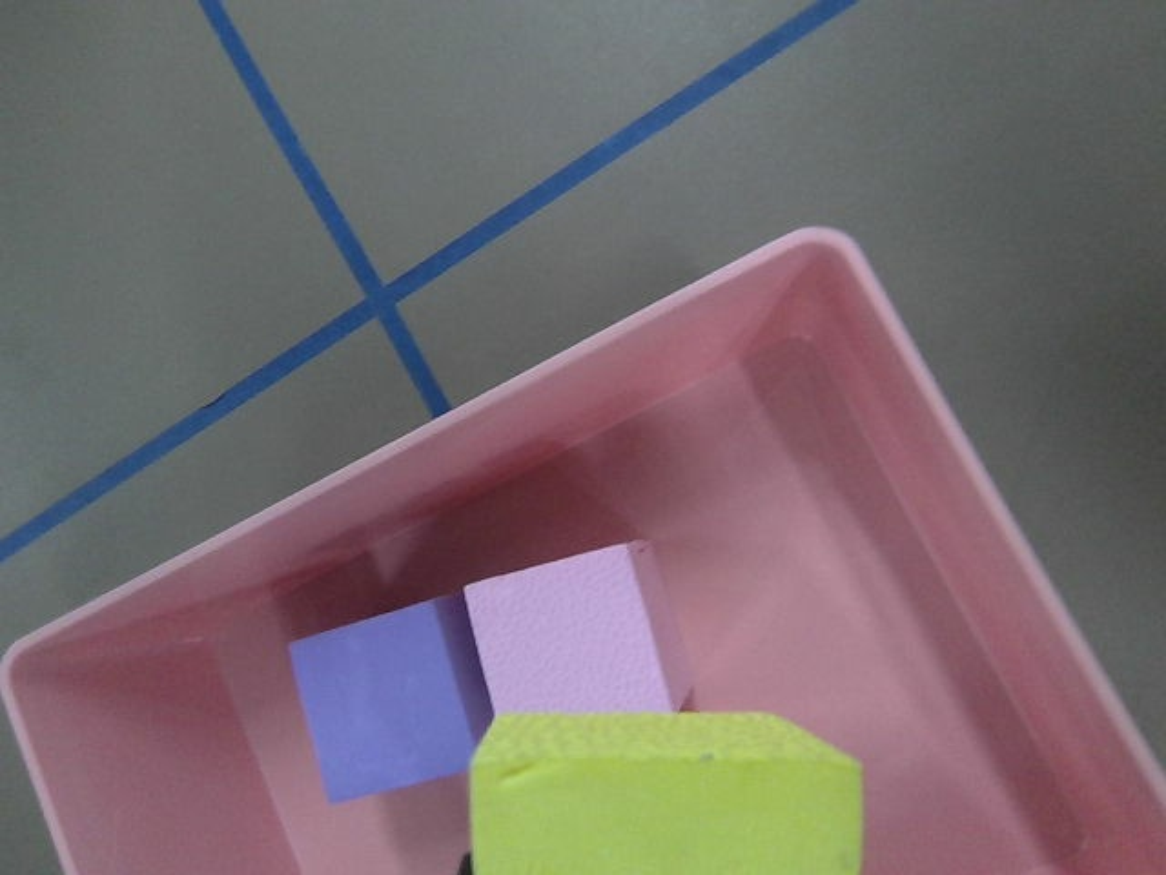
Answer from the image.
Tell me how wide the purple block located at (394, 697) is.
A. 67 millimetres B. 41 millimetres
A
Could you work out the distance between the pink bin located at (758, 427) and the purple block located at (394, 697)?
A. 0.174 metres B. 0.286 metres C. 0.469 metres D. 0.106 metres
A
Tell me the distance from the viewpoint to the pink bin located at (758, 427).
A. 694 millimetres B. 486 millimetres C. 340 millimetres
C
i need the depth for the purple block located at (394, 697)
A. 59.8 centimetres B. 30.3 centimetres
B
